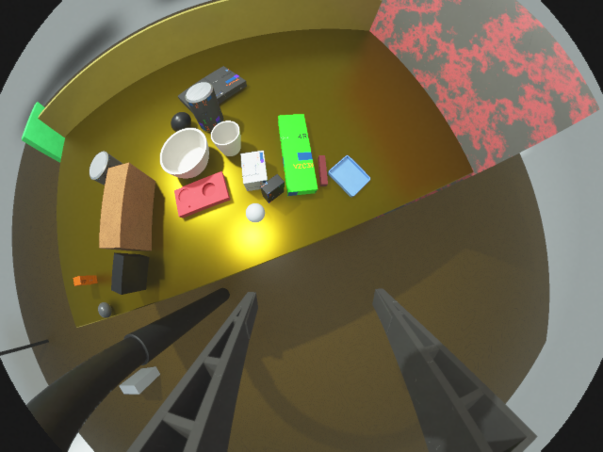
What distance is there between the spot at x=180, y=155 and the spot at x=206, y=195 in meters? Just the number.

0.142

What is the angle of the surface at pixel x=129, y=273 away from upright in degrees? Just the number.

0

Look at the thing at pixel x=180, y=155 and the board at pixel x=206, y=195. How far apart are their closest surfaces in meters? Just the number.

0.014

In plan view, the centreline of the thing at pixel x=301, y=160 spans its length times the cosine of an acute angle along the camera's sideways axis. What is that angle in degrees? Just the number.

82

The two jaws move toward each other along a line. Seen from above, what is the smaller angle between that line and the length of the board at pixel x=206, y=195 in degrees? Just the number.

19

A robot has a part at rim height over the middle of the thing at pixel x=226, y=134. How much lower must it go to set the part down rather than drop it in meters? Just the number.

0.064

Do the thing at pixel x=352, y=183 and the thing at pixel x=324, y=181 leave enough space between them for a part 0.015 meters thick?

No

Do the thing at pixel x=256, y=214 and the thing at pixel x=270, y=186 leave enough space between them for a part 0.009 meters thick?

Yes

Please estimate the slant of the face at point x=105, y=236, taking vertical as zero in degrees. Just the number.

90

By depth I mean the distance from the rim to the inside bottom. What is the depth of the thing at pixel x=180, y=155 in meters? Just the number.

0.058

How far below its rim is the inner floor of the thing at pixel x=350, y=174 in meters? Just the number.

0.008

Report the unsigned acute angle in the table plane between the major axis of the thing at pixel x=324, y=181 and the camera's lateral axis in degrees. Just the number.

87

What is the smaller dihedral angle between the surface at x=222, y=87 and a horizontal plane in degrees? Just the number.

0

